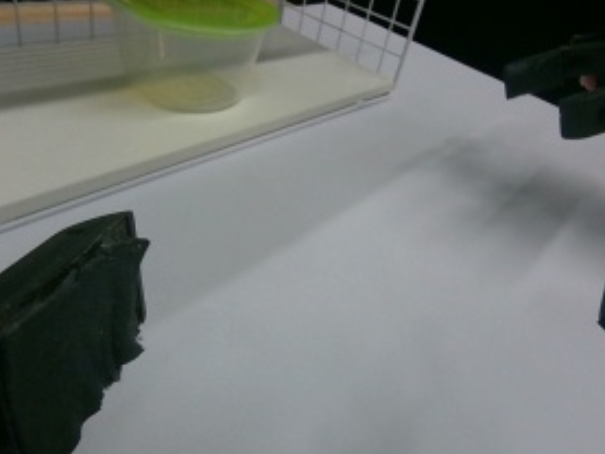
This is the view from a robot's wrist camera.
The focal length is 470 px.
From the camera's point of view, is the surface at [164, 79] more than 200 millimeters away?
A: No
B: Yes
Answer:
B
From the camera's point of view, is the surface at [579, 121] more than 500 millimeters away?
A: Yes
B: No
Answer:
B
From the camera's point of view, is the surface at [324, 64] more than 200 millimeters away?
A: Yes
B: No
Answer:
A
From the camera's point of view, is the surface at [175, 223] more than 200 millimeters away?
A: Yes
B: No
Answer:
A
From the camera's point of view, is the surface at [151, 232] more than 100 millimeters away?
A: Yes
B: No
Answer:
A
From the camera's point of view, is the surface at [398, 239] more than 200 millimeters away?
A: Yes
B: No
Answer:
A
